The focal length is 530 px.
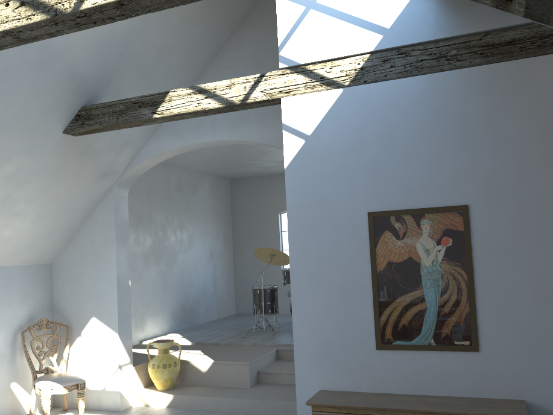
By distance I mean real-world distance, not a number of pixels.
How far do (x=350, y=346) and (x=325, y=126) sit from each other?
5.70 ft

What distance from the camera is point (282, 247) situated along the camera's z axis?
11366 millimetres

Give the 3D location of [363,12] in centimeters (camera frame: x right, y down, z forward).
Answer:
(69, -154, 423)

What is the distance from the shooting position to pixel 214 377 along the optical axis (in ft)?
22.2

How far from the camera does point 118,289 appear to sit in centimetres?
655

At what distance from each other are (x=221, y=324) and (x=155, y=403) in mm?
3559

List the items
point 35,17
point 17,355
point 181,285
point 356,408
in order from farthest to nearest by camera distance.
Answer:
point 181,285
point 17,355
point 356,408
point 35,17

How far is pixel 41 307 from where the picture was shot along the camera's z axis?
22.0ft

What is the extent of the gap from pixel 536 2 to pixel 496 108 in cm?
73

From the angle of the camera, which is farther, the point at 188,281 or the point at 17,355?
the point at 188,281

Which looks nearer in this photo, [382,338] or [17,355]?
[382,338]

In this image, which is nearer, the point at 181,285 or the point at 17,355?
the point at 17,355

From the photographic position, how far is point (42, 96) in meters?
4.84

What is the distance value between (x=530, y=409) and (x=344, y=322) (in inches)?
55.4

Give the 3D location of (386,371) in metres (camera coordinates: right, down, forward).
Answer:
(0.83, 1.23, 4.00)

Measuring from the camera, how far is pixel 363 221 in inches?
163

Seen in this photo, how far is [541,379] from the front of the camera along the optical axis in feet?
11.8

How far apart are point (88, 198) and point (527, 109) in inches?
192

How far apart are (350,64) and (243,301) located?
8036mm

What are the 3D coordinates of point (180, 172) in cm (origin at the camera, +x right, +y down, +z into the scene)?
(-179, -64, 996)

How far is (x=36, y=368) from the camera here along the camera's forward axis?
657cm

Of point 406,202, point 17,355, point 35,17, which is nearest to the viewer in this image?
point 35,17

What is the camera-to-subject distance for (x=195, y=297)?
10.1 m
